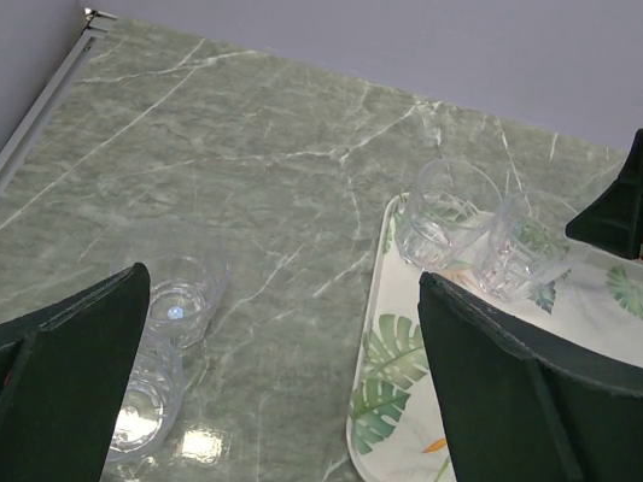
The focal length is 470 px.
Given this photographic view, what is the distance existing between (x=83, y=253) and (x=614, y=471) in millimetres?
438

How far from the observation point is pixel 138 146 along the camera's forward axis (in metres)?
0.49

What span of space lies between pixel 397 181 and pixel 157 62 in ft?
1.08

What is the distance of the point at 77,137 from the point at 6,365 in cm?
47.0

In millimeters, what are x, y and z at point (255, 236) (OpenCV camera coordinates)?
(-67, -4, 471)

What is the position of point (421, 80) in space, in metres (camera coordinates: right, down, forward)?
(0.137, -0.220, 0.643)

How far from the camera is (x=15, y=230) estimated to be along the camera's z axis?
1.356 feet

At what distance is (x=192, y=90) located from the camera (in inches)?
21.83

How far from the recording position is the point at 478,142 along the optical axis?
628 mm

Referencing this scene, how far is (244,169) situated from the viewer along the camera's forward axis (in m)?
0.51

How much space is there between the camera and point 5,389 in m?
0.08

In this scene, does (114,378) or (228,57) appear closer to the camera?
(114,378)

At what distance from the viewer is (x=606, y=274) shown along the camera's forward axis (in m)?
0.55

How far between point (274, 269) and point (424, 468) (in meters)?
0.21

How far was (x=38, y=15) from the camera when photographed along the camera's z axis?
50.6 cm

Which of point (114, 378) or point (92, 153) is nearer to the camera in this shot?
point (114, 378)

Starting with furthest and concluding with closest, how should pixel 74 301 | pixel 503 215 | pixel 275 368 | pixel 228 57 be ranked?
pixel 228 57 → pixel 503 215 → pixel 275 368 → pixel 74 301

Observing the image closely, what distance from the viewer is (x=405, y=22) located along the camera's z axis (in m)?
0.58

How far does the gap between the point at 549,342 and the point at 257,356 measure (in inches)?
13.50

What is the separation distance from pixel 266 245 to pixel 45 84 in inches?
13.76

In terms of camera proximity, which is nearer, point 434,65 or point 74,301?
point 74,301

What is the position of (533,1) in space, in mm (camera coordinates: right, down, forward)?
(246, -278, 543)

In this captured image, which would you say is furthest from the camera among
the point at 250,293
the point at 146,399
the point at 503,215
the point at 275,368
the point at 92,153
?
the point at 503,215
